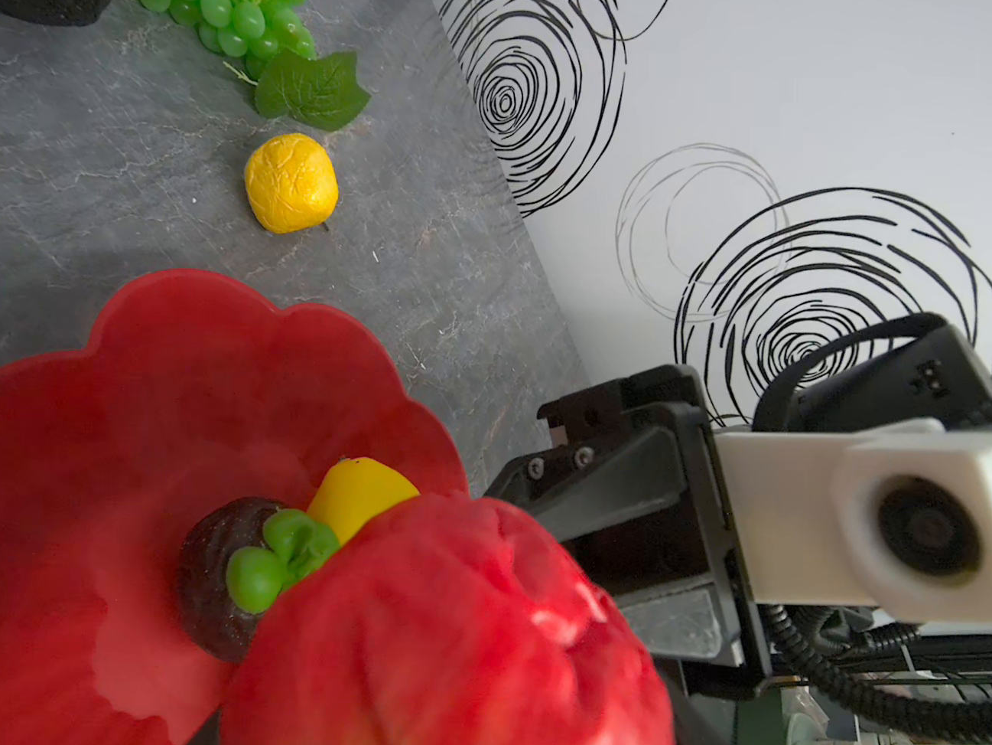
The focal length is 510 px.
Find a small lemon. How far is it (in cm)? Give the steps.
Location: (289, 168)
Edges: (248, 194), (333, 170)
Size in the image = √((333 - 248)² + (194 - 170)²) = 88 px
Physical size ≈ 5.2 cm
Depth = focal length × physical size / size in the image = 510 × 5.2 / 88 = 30.1 cm
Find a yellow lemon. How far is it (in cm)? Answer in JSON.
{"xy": [365, 488], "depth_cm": 25.6}
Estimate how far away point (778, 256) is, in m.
0.61
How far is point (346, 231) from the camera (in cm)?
39.1
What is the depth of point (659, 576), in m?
0.15
